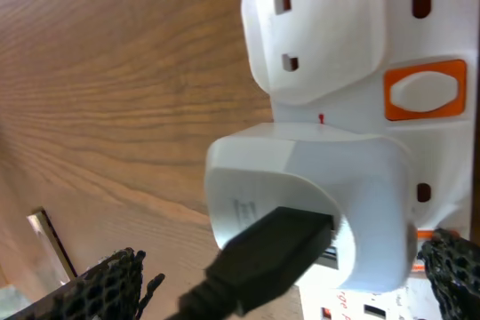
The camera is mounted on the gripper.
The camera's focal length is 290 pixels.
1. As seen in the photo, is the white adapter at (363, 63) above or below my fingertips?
Above
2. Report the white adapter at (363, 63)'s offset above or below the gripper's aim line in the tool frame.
6.1 centimeters up
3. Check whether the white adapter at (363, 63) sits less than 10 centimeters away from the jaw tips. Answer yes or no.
Yes
